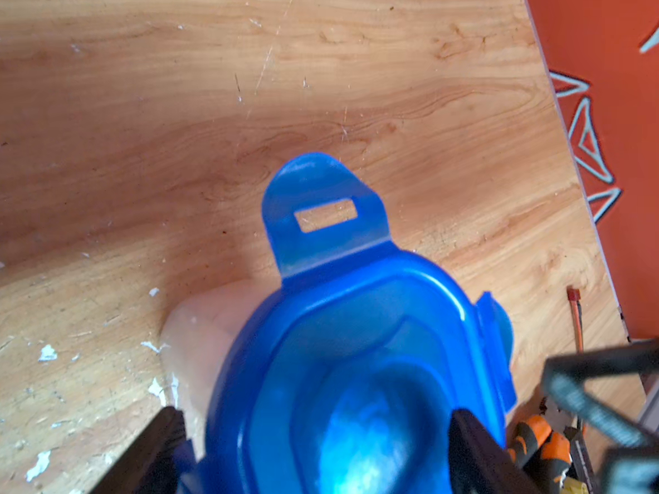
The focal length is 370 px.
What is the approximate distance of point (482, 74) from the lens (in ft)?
1.186

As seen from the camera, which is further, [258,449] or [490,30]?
[490,30]

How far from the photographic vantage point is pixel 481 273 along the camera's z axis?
0.333 metres

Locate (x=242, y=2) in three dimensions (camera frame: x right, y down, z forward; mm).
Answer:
(-58, -152, 236)

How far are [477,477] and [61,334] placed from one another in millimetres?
184

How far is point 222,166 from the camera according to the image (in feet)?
0.724

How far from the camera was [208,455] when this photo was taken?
0.080m

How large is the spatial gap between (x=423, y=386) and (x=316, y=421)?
0.098ft

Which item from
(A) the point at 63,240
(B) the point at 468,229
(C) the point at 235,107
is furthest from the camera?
(B) the point at 468,229

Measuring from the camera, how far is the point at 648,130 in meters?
0.446

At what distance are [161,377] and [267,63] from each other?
0.189 m

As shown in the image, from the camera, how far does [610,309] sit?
44.0 centimetres

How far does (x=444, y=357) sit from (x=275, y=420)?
4.8 centimetres

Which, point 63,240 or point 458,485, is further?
point 63,240

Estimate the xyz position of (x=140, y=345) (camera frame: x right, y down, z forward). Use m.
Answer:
(-0.096, 0.046, 0.193)

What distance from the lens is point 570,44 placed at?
474 mm

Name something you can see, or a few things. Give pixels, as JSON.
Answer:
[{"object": "blue tabbed lid", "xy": [337, 384]}]

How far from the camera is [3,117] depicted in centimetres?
16.9
